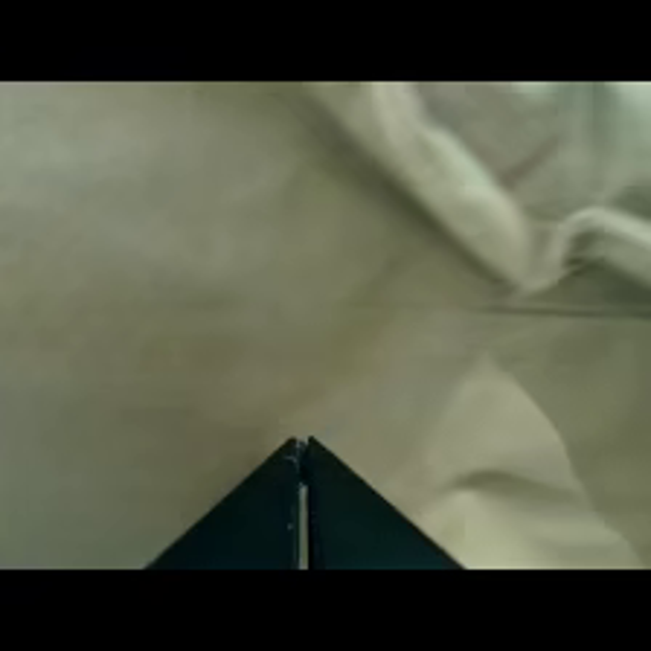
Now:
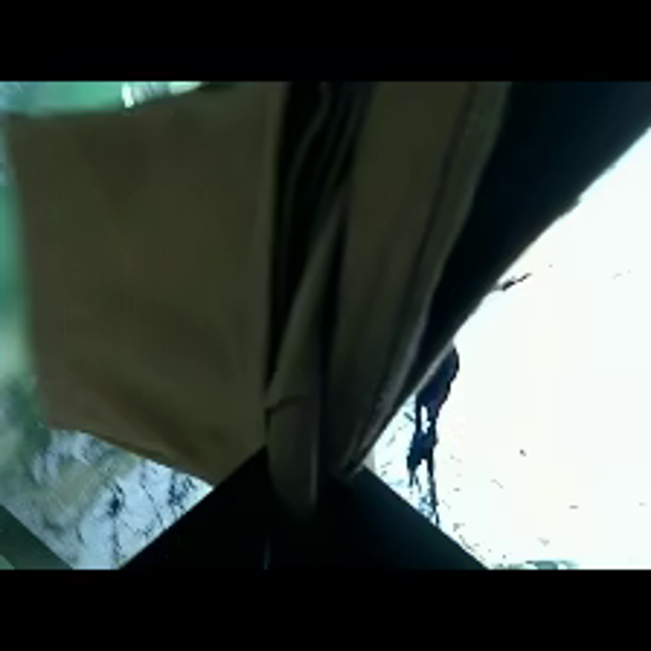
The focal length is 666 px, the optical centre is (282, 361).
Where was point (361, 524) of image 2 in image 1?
on the gripper
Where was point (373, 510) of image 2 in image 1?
on the gripper
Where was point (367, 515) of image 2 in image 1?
on the gripper
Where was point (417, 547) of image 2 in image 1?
on the gripper
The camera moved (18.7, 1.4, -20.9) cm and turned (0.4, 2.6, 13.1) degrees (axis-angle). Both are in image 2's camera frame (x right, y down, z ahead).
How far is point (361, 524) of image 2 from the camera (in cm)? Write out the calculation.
Same point in image 1: it moves with the camera, so can't triangulate
Estimated depth ≈ 11.8 cm
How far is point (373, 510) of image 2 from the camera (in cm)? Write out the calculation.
Same point in image 1: it moves with the camera, so can't triangulate
Estimated depth ≈ 12.3 cm
